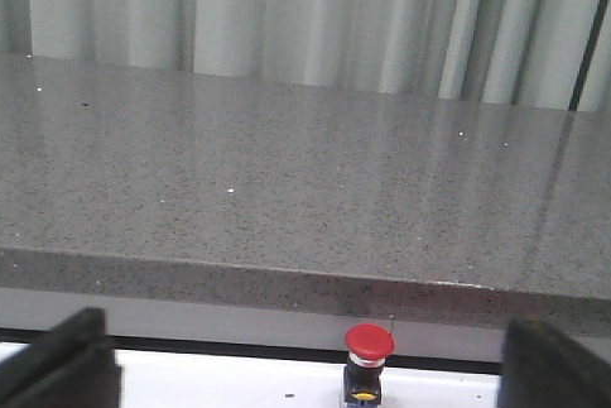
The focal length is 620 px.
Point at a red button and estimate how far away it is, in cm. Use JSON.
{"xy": [369, 342], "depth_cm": 47.7}
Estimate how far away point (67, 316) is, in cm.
54.8
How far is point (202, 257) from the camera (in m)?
0.53
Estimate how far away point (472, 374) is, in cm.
57.5
